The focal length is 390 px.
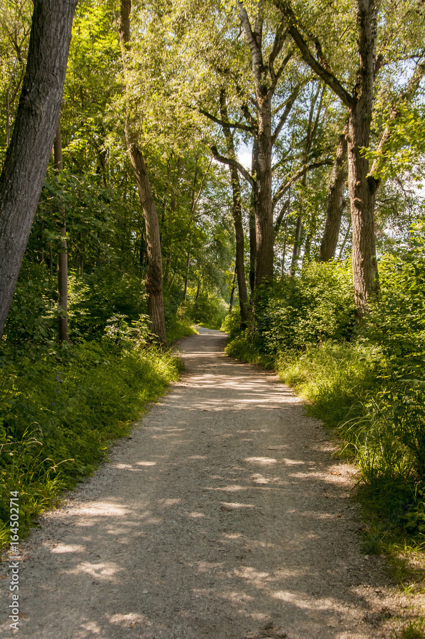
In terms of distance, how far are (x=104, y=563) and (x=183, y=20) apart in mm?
12941

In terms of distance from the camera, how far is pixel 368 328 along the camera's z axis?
6.59m

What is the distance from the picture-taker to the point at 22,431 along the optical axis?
422 cm

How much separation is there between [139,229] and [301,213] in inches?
294

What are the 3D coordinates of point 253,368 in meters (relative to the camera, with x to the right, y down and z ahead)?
(1.28, 1.54, 12.42)

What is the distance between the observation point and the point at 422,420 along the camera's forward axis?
406 centimetres

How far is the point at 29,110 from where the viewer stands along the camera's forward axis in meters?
3.61

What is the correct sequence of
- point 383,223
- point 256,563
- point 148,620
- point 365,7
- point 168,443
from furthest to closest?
1. point 383,223
2. point 365,7
3. point 168,443
4. point 256,563
5. point 148,620

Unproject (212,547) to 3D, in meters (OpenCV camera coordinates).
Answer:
(0.00, 1.84, 3.17)

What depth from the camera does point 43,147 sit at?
3.68 m

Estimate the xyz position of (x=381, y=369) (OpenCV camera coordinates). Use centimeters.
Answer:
(237, 70, 551)

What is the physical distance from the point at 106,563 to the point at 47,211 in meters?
4.54

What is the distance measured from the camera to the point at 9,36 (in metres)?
8.27

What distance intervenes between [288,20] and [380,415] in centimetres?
930

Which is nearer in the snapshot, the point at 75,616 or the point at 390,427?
the point at 75,616

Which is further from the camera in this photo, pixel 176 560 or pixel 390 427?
pixel 390 427

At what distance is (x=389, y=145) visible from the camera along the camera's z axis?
6879mm

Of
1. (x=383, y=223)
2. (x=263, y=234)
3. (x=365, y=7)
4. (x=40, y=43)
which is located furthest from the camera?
(x=383, y=223)

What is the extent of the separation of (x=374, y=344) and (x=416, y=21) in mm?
8288

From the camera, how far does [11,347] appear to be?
5062 millimetres

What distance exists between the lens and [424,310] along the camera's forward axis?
4.66m

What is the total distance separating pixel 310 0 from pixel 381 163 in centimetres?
465

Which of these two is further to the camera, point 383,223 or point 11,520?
point 383,223
